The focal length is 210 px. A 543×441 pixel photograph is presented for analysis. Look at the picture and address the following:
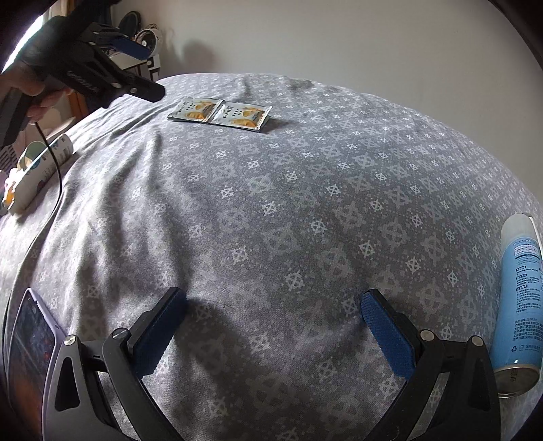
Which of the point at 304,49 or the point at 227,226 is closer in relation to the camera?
the point at 227,226

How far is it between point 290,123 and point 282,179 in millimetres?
105

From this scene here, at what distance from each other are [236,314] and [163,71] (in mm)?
1694

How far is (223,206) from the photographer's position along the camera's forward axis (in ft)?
0.450

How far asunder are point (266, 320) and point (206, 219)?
73mm

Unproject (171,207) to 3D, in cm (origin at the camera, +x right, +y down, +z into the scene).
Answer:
(-7.2, -1.1, 13.8)

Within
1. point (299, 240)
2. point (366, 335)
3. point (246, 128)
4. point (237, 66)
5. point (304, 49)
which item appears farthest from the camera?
point (237, 66)

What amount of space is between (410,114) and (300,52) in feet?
2.400

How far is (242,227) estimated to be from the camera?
126 millimetres

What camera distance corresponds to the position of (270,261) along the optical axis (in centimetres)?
11.3

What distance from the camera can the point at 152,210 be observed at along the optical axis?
136 mm

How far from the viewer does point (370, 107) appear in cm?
26.6

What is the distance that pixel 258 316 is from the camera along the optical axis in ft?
0.321

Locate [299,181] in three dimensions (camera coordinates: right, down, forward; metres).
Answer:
(0.021, -0.032, 0.153)

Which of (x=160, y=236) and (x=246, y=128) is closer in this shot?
(x=160, y=236)

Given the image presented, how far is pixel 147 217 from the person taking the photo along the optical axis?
0.132 meters

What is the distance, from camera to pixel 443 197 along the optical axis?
0.489 ft
